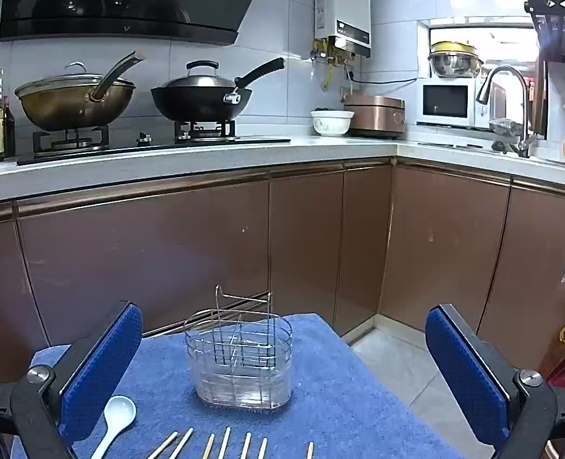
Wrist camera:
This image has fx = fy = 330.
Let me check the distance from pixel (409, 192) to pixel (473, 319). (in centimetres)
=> It comes to 53.4 centimetres.
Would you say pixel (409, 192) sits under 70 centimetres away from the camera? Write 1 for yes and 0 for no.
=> 0
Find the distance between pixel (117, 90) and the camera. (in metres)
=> Estimated at 0.659 metres.
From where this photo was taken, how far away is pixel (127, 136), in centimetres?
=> The depth is 104.3 centimetres.
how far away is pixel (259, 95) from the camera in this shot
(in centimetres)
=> Maybe 136.8 centimetres.
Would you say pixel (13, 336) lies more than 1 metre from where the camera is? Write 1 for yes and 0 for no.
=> 0
